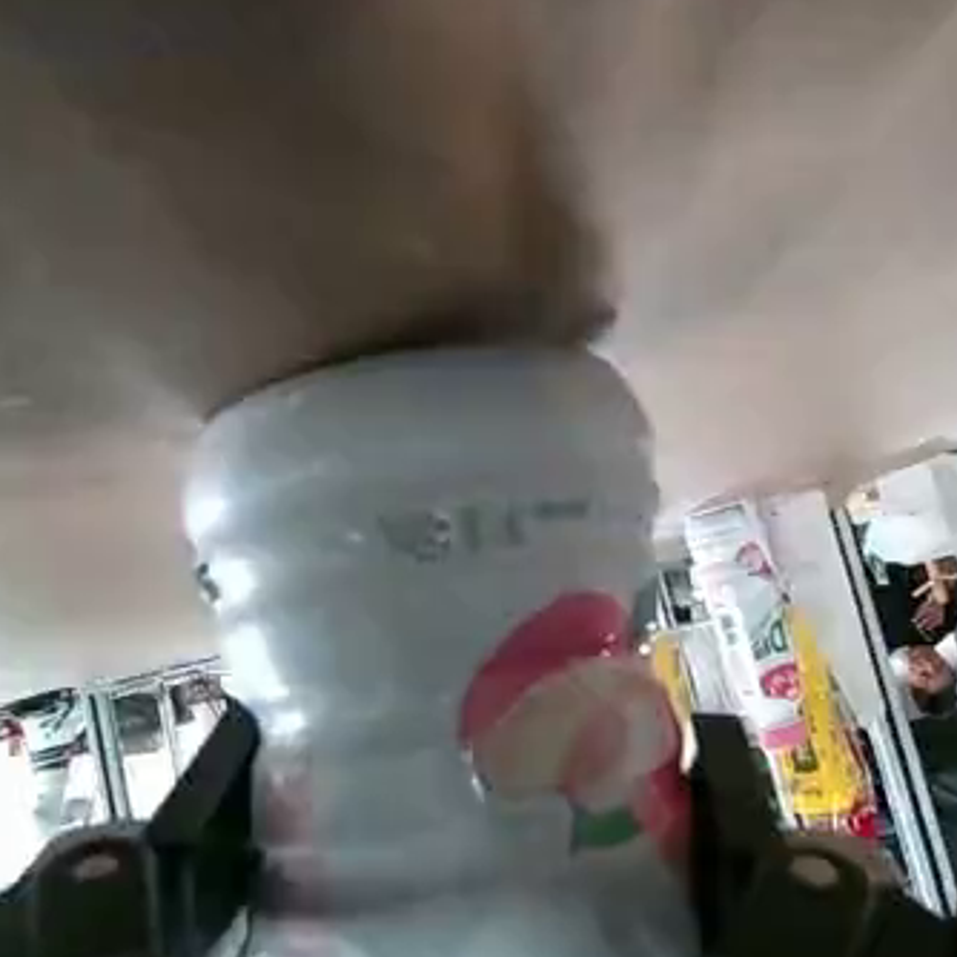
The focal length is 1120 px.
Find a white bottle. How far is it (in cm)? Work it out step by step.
Pixel: (416, 528)
Endpoints: (263, 734), (659, 693)
Apparent span = √((659 − 263)² + (734 − 693)²) = 398 px
True span ≈ 4.3 cm
Distance = focal length × true span ÷ apparent span = 1120 × 4.3 ÷ 398 = 12.1 cm
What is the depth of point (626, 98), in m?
0.08
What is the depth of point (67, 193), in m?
0.07
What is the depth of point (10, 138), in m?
0.06
